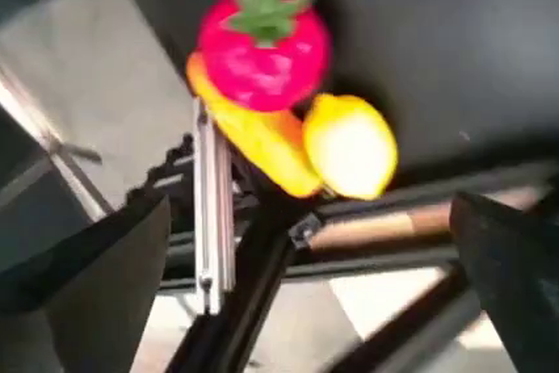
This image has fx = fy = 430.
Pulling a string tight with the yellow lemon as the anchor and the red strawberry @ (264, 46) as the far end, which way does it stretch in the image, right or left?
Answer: left
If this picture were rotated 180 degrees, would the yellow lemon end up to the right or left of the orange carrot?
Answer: left
